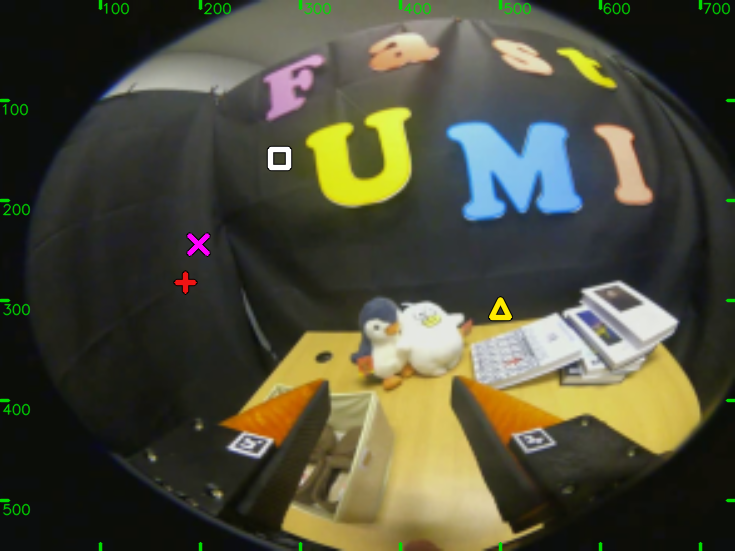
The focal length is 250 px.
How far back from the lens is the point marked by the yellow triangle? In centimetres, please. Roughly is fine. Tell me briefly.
66 centimeters from the camera.
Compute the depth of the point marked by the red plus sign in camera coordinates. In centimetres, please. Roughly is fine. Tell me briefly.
It's 75 centimeters away.
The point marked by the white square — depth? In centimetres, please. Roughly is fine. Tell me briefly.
73 centimeters or so.
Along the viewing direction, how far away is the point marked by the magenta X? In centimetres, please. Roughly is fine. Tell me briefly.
About 80 centimeters from the camera.
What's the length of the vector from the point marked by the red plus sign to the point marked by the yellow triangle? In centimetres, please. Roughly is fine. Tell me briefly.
Around 107 centimeters.
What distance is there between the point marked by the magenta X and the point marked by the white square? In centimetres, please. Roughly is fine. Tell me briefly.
I'd say 47 centimeters.
